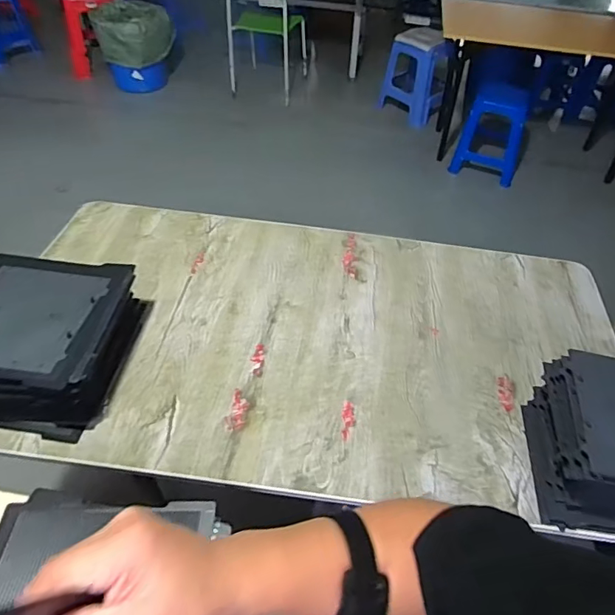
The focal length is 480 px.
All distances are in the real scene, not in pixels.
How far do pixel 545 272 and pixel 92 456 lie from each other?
0.908 m

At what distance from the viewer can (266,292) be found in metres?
0.952

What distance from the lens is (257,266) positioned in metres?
0.994

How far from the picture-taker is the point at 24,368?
0.705 metres

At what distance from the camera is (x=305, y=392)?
81.9 centimetres

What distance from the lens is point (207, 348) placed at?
871 millimetres

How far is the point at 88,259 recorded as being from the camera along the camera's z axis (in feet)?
3.231

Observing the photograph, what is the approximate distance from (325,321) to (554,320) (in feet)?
1.496

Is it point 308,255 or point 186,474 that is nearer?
point 186,474

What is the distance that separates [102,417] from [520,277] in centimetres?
82.6

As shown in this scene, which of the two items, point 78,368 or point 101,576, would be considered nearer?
point 101,576

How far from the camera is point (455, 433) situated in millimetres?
773

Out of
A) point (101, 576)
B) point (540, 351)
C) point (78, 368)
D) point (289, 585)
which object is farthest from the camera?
point (540, 351)

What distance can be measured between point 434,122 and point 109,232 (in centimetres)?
213.7

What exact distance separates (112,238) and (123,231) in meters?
0.027

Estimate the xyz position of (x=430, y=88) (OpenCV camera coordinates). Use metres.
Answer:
(0.685, -1.219, 2.514)

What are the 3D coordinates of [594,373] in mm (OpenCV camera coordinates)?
(402, 90, 656)

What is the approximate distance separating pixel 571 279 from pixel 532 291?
106 mm

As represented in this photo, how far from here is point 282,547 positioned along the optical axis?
0.334 m

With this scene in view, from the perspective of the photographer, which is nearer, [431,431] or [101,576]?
[101,576]

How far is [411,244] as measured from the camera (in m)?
1.053

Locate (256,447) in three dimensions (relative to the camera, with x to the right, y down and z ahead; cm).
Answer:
(-7.3, 20.5, 76.2)

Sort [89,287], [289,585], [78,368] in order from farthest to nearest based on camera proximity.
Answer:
1. [89,287]
2. [78,368]
3. [289,585]
